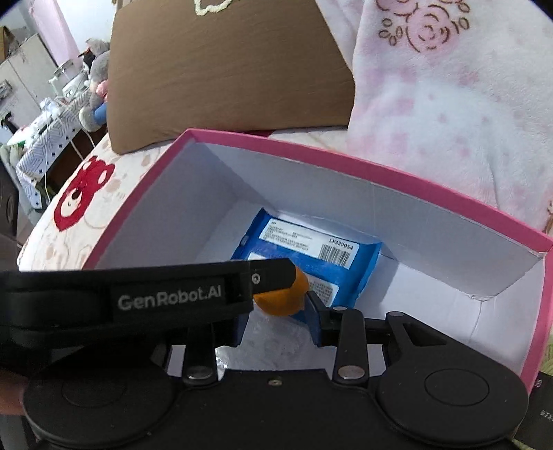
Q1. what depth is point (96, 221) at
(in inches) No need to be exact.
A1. around 16in

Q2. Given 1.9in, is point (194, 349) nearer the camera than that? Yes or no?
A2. no

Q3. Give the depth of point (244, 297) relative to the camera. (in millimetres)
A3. around 87mm

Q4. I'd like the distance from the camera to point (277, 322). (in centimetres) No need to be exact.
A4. around 20cm

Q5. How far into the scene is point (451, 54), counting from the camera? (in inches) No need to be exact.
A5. around 4in

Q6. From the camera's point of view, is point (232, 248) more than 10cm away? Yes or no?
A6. yes

